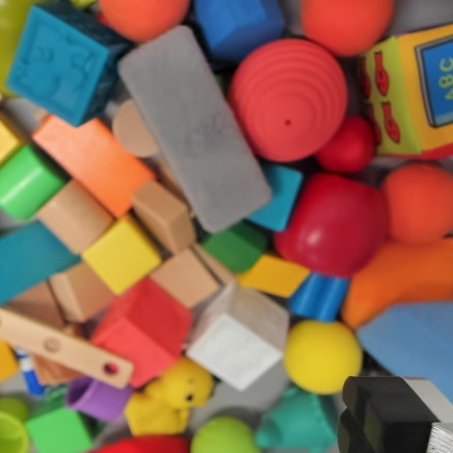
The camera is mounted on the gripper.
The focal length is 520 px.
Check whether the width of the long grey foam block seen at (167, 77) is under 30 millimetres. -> no
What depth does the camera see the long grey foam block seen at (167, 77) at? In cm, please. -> Depth: 34 centimetres.
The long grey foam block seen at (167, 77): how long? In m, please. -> 0.13 metres end to end.
